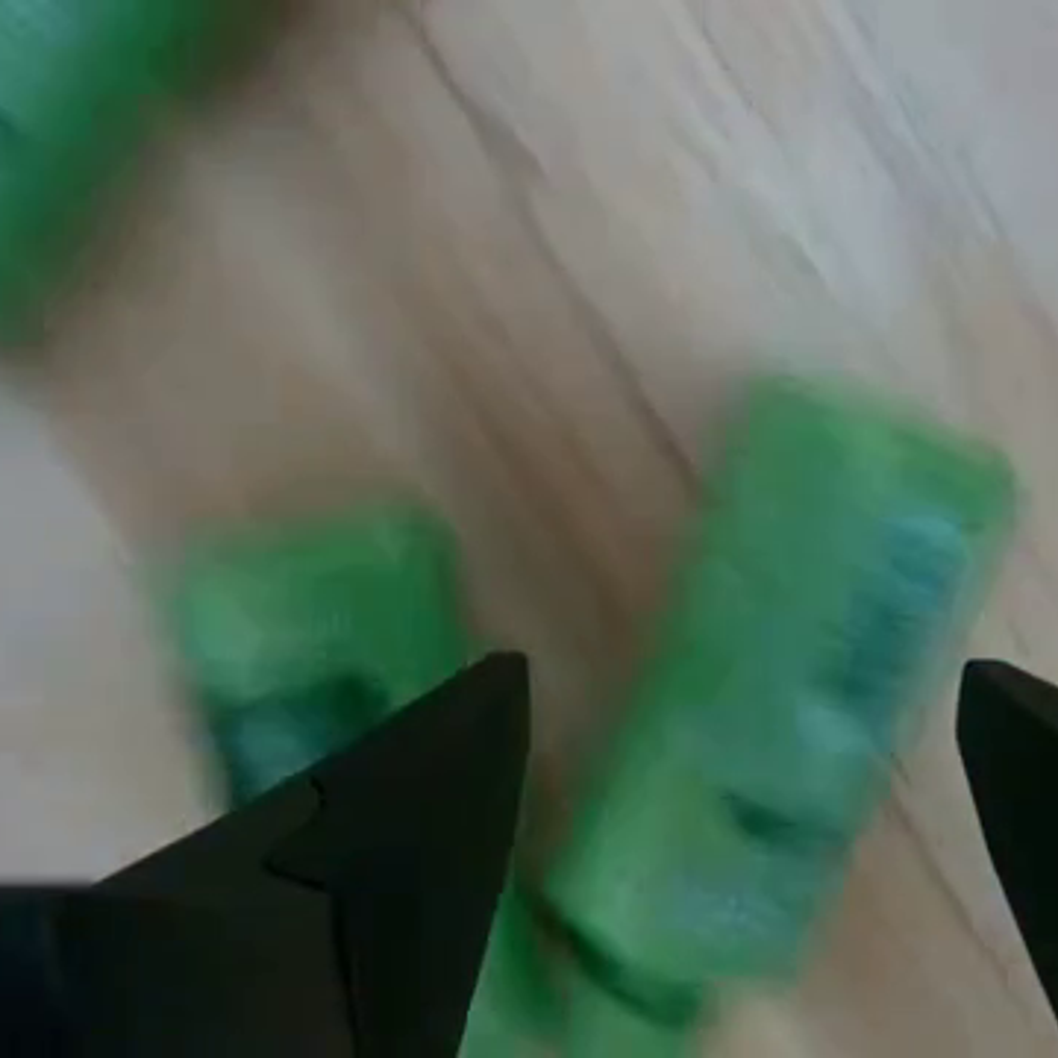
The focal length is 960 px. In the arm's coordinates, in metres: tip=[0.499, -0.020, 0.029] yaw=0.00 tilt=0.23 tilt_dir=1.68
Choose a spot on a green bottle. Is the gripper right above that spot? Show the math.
Green bottle: at (862, 504)
Where the gripper would land: (746, 670)
Error right in the image: about 0.014 m
Error up in the image: about 0.021 m
Image right, in the arm's axes = (cos(yaw), sin(yaw)) = (cos(0.00), sin(0.00)) = (1.000, 0.000)
Image up, in the arm's axes = (-sin(yaw), cos(yaw)) = (0.000, 1.000)
Move = error right * image right + error up * image up = 0.014 * (1.000, 0.000) + 0.021 * (0.000, 1.000) = (0.014, 0.021) m
New position = tip + move = (0.499, -0.020) + (0.014, 0.021) = (0.513, 0.001) m
Distance to move = sqrt(0.014^2 + 0.021^2) = 0.025 m
Lined up (within 0.02 m)? 0.025 >= 0.02, so no
